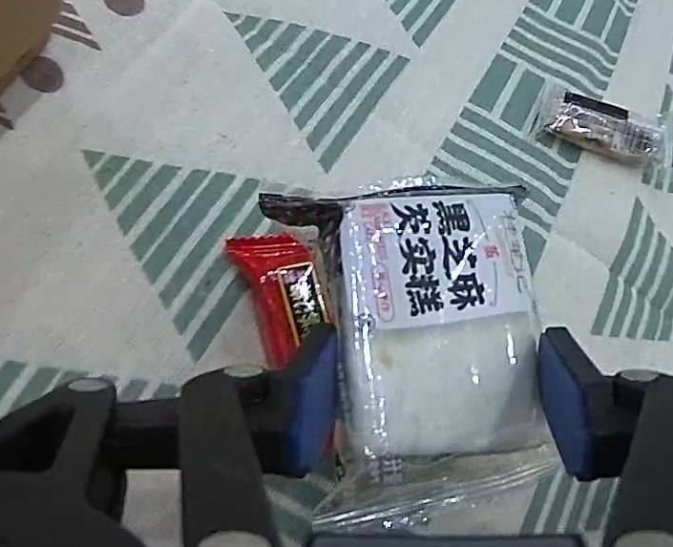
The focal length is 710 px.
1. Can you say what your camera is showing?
A gripper's jaws are on either side of a packaged white cake lying on a patterned cloth, with other wrapped snacks nearby.
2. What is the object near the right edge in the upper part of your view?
A small clear-wrapped snack
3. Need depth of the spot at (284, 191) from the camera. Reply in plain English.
As far as I can tell, the spot at (284, 191) is 23.5 cm from the camera.
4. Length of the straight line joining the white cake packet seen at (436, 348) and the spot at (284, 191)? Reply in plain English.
Measured in 3D, the distance from the white cake packet seen at (436, 348) to the spot at (284, 191) is 11.2 cm.
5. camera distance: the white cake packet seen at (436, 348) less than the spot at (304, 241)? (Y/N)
Y
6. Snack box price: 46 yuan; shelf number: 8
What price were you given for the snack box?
The snack box costs 46 yuan.
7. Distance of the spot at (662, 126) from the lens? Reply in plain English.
From the lens, the spot at (662, 126) is about 27.3 cm away.
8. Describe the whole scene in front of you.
A pale cloth with green striped triangles covers the surface. A clear packet with a white cake and a Chinese label sits between two dark gripper jaws with blue pads, next to a red wrapped snack. Another small wrapped item lies farther back, and part of a brown object shows in the top left corner.
